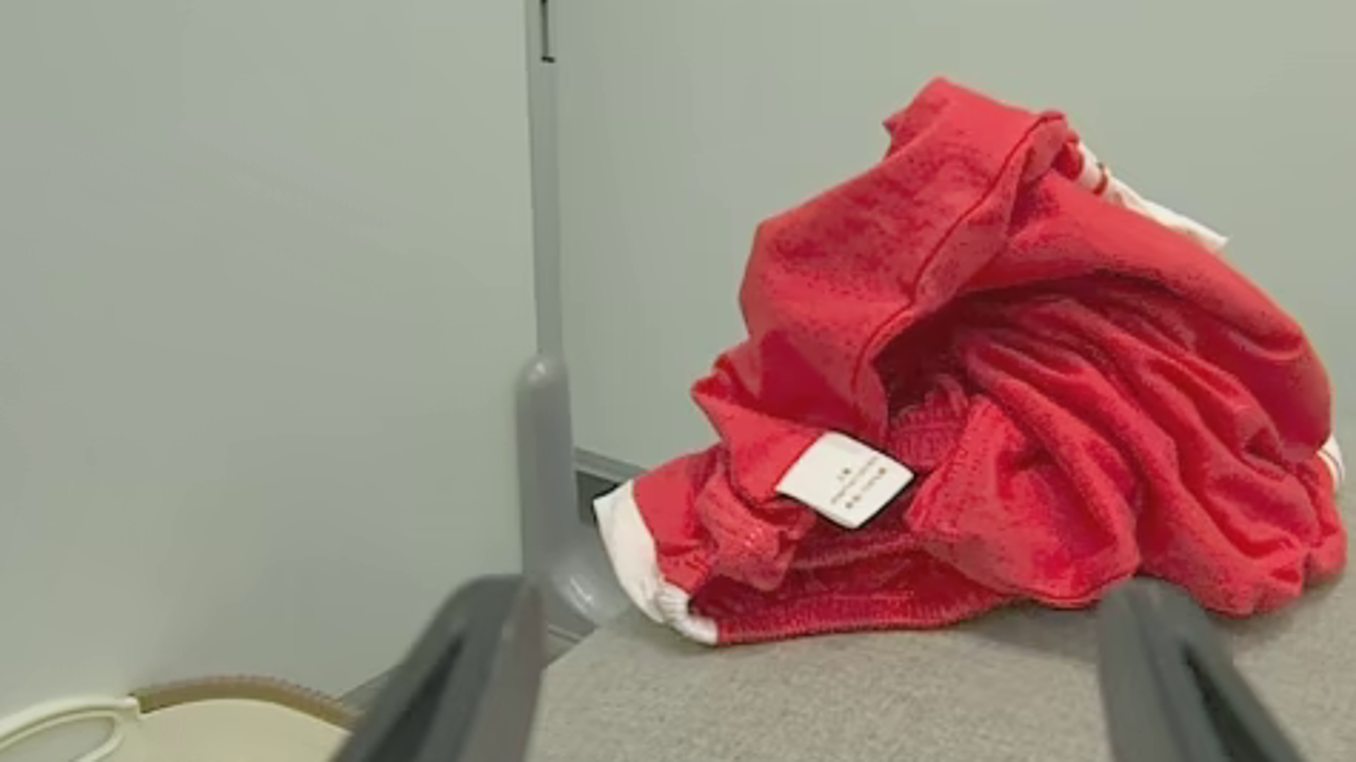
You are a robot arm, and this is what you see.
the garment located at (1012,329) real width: 18 cm
